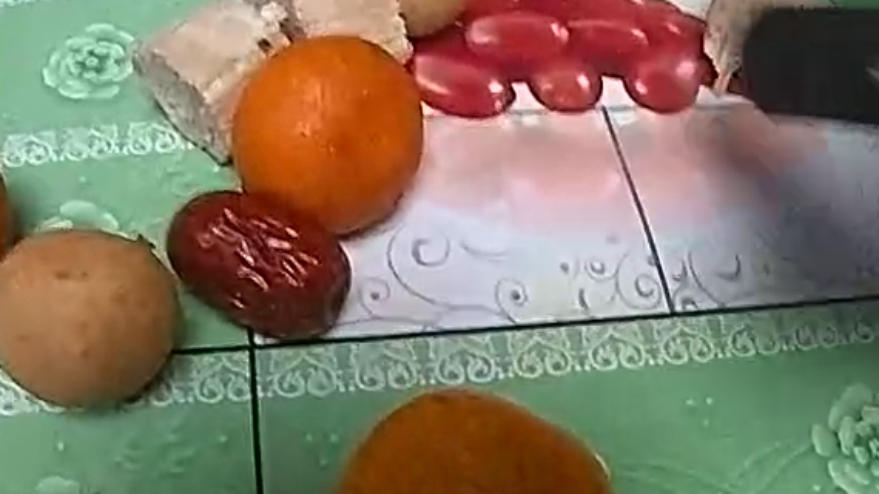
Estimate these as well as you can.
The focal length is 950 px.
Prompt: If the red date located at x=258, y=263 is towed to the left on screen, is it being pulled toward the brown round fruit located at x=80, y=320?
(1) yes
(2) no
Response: (1)

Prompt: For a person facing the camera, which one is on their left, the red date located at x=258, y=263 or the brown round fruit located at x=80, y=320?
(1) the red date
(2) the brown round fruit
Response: (1)

